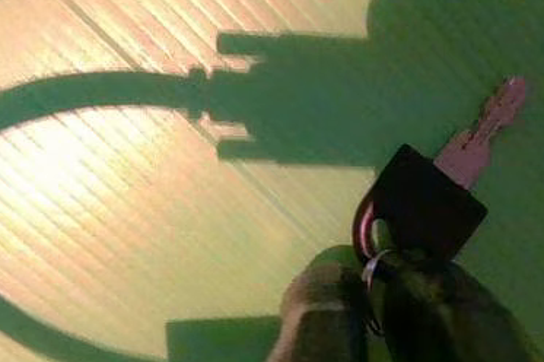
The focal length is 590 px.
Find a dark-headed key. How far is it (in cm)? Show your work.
Position in the image: (430, 212)
Endpoints: (394, 247), (518, 77)
Size in the image = √((518 - 394)² + (247 - 77)²) = 210 px
Real size ≈ 3.8 cm
Distance = focal length · real size / size in the image = 590 · 3.8 / 210 = 10.7 cm
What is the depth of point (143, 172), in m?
0.104
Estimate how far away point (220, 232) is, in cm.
10.8
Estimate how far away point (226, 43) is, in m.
0.100
